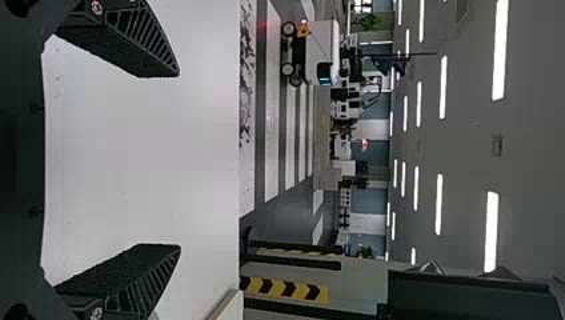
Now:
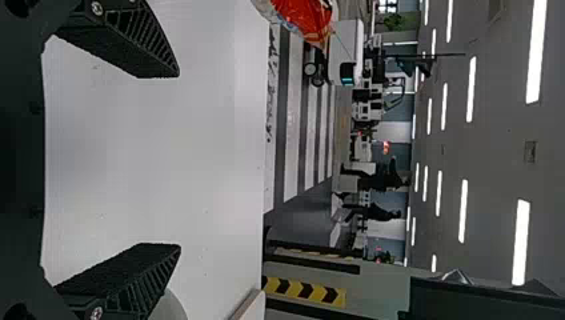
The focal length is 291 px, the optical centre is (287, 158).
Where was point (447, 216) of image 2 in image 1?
[424, 210]
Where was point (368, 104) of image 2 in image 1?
[346, 103]
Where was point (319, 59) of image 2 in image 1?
[296, 59]
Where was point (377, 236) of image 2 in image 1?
[359, 232]
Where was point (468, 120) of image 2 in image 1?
[441, 117]
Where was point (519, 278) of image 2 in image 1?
[490, 265]
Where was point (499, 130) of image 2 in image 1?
[469, 125]
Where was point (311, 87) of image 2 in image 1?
[289, 87]
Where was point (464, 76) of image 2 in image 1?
[436, 75]
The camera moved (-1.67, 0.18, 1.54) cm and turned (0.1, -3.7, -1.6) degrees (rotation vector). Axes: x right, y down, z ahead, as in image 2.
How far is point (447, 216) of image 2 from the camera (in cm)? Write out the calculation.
Match in image 1: (424, 210)
Lens distortion: small
Without the rotation = (424, 210) rotated by (-0.1, 3.7, 1.6) degrees = (446, 216)
Disparity in x = 446 - 447 = -1 px, too small to triangulate
Depth: about 686.6 cm
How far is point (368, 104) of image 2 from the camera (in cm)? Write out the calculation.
Match in image 1: (346, 103)
Lens distortion: small
Without the rotation = (346, 103) rotated by (-0.1, 3.7, 1.6) degrees = (367, 105)
Disparity in x = 367 - 368 = -1 px, too small to triangulate
Depth: about 888.3 cm
